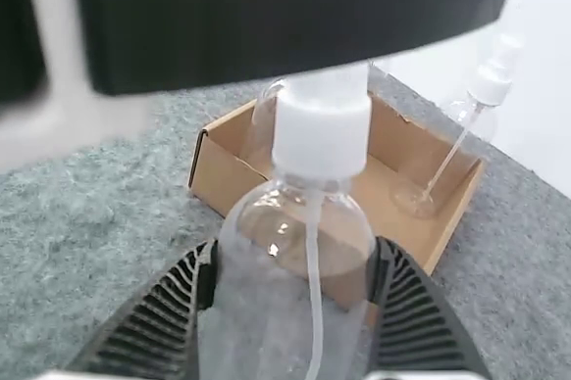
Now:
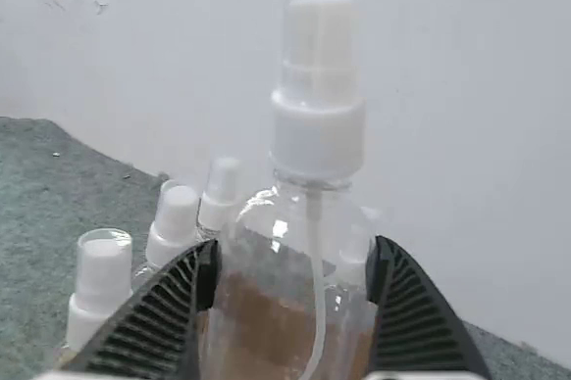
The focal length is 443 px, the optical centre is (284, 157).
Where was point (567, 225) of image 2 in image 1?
out of view
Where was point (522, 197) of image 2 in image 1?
out of view
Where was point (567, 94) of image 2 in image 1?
out of view
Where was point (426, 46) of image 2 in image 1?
out of view
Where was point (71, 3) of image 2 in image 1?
out of view
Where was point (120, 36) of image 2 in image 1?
out of view
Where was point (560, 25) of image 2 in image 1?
out of view
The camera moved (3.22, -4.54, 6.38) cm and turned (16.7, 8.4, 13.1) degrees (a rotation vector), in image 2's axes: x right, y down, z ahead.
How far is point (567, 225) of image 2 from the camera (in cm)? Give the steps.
In image 1: out of view, so can't triangulate
Estimated depth ≈ 36.5 cm
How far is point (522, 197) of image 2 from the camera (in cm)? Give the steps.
In image 1: out of view, so can't triangulate
Estimated depth ≈ 37.6 cm
